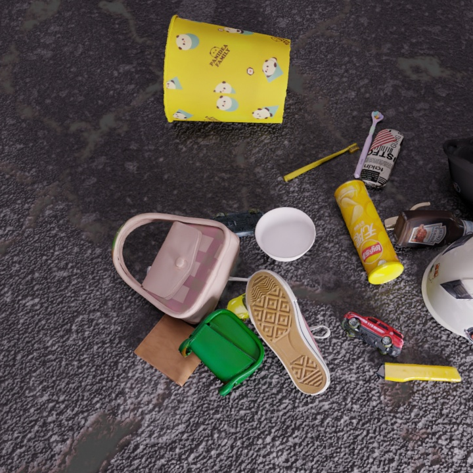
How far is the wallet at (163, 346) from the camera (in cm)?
111.0
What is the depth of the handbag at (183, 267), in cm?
114.1
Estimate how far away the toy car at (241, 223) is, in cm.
123.7
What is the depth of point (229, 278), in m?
1.167
